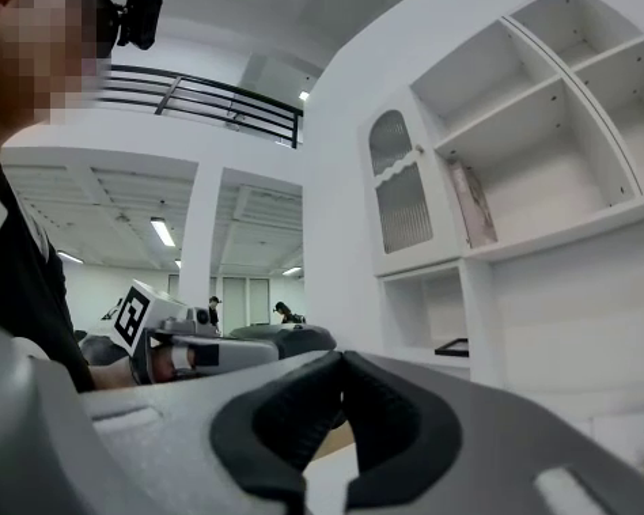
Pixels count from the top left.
### Can you tell how far the spot at pixel <246, 98> is from the camera?
226 cm

### Distance, the spot at pixel <178, 154> to the spot at pixel <246, 360>?
203 cm

### Given the spot at pixel <170, 222> and the spot at pixel <246, 360>, return the one closer to the camera.
the spot at pixel <246, 360>

### Need the farther of the spot at pixel <178, 154> and the spot at pixel <245, 109> from the camera.
the spot at pixel <245, 109>

### Depth reading at the spot at pixel <488, 83>?
47 cm

### In this picture, how far from the camera is the spot at pixel <219, 215>?
284 cm

### What's the distance between the spot at pixel <246, 98> and the spot at pixel <488, 83>?
283 cm

### Distance between the spot at pixel <170, 222> and the spot at pixel <245, 109> please
218 cm

